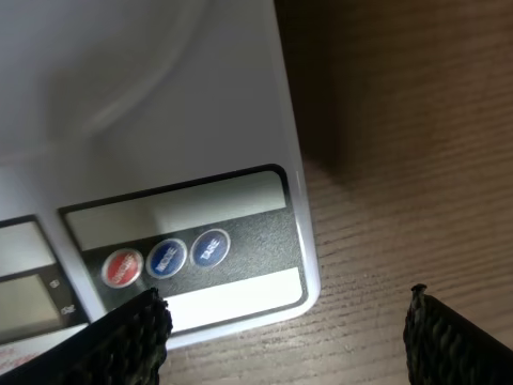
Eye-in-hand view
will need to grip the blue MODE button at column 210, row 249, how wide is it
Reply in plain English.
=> That'd be about 1.5 centimeters.
